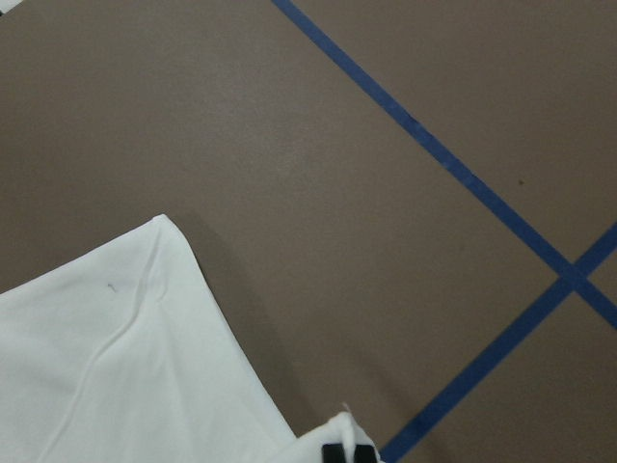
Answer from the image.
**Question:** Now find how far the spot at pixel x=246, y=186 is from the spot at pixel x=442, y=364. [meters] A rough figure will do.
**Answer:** My estimate is 0.16 m.

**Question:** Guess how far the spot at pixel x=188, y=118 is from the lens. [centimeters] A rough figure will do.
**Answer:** The camera is 30 cm from the spot at pixel x=188, y=118.

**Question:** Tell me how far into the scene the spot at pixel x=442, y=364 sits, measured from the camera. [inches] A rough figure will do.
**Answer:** The spot at pixel x=442, y=364 sits about 10 in away.

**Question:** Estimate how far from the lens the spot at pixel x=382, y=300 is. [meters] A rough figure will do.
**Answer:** Roughly 0.26 m from the viewpoint.

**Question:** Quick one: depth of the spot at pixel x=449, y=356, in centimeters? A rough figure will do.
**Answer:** Somewhere near 24 cm.

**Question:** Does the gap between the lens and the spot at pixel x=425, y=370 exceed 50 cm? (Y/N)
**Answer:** N

